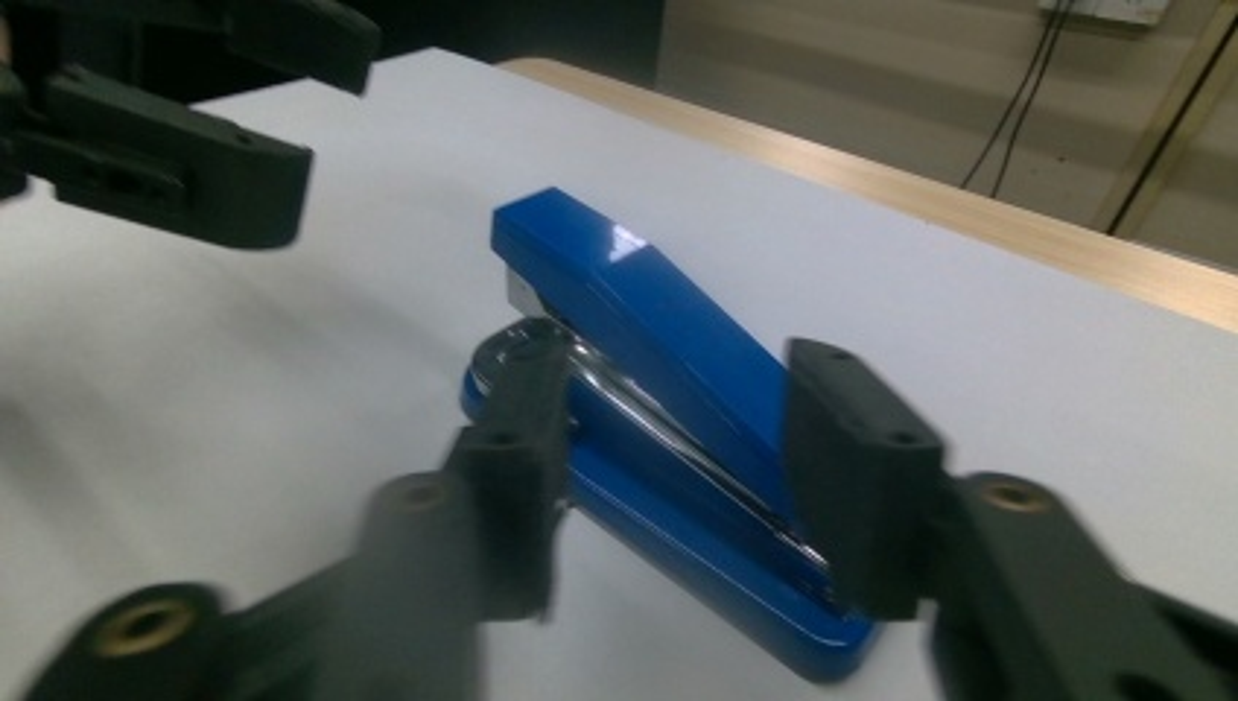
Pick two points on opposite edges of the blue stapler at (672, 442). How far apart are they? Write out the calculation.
Real span: about 6.0 cm
Endpoints: (603, 523), (758, 344)
Span in pixels = sqrt((758 - 603)^2 + (523 - 344)^2) = 237 px
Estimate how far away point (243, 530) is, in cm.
16.1
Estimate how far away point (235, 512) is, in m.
0.165
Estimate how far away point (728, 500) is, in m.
0.150
